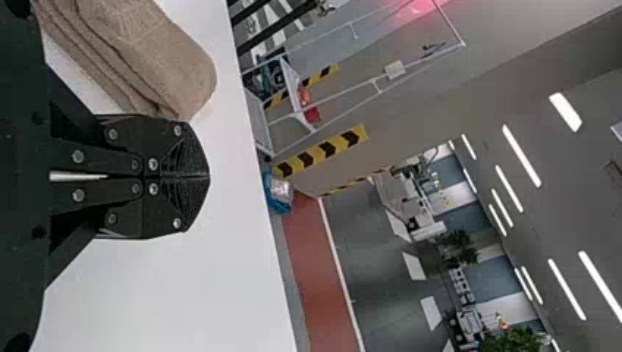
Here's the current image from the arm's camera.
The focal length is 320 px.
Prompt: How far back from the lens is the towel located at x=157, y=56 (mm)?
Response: around 375 mm

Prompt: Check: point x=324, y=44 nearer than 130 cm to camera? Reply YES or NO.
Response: NO

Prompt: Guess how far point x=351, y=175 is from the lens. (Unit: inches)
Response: around 112.3 in

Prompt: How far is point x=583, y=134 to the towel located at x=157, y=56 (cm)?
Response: around 433.0 cm

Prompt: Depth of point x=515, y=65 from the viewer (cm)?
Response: around 201.5 cm

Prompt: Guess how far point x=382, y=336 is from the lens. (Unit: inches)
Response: around 135.8 in

